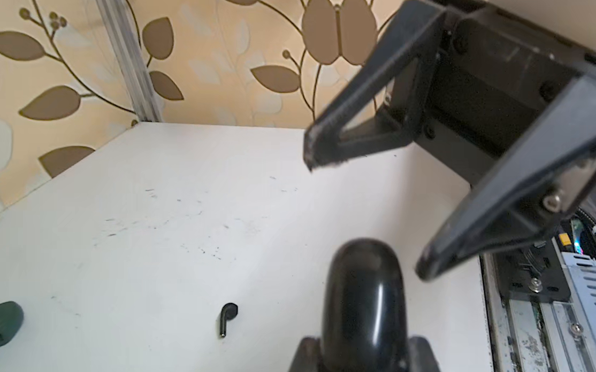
Question: Taking depth into account, what's the distance between the spot at [153, 121] and the glossy black charging case located at [363, 311]?
Answer: approx. 34.0 inches

Question: In the actual world, the spot at [399, 110] is how far from the spot at [514, 92]?
Answer: approx. 2.0 inches

Question: Estimate depth: the glossy black charging case located at [363, 311].
Answer: approx. 3.2 inches

Question: the depth at the spot at [593, 42]?
Answer: approx. 4.5 inches

Question: Is the spot at [153, 121] nearer the camera than the spot at [467, 222], or is it the reverse?
Answer: the spot at [467, 222]

